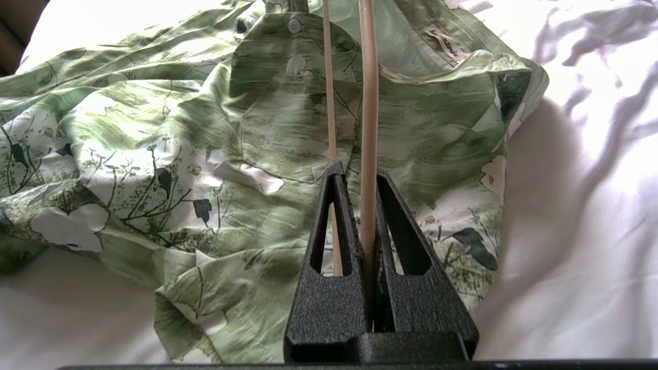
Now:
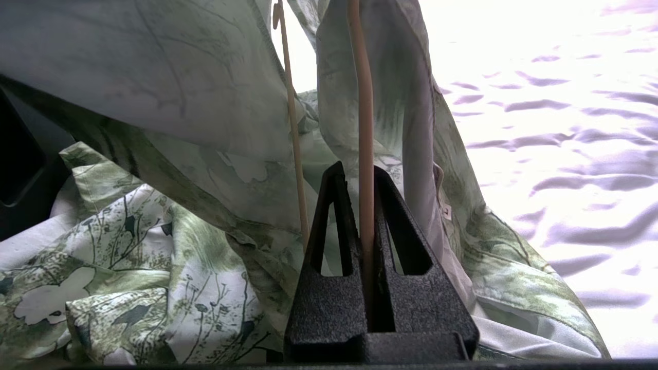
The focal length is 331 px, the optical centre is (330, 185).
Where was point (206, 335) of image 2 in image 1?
[122, 179]
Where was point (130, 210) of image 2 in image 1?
[13, 138]
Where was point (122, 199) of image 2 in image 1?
[0, 129]
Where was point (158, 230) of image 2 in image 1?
[53, 155]
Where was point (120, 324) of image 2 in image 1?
[36, 202]
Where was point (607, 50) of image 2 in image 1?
out of view
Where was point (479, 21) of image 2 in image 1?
out of view
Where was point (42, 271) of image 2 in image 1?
out of view
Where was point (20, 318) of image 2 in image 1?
out of view
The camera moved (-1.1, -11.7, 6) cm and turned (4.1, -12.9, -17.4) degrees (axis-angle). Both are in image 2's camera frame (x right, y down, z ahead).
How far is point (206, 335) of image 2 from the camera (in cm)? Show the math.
Same point in image 1: (122, 179)
Lens distortion: small
Corrected for the turn = (122, 179) rotated by (-4.1, 12.9, 17.4) degrees = (221, 157)
Shift in y = 157 - 335 = -178 px
Pixels from centre = 157 - 185 = -28 px
Depth = (focal length * move down - pixels from centre * move ahead) / shift = (331 * (-11.7) - (-28) * 6) / (-178) = (-3872.7 - (-168)) / (-178) = -3704.7 / (-178) = 20.8 cm
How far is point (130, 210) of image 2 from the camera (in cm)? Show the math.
Same point in image 1: (13, 138)
Lens distortion: small
Corrected for the turn = (13, 138) rotated by (-4.1, 12.9, 17.4) degrees = (154, 100)
Shift in y = 100 - 210 = -110 px
Pixels from centre = 100 - 185 = -85 px
Depth = (focal length * move down - pixels from centre * move ahead) / shift = (331 * (-11.7) - (-85) * 6) / (-110) = (-3872.7 - (-510)) / (-110) = -3362.7 / (-110) = 30.6 cm
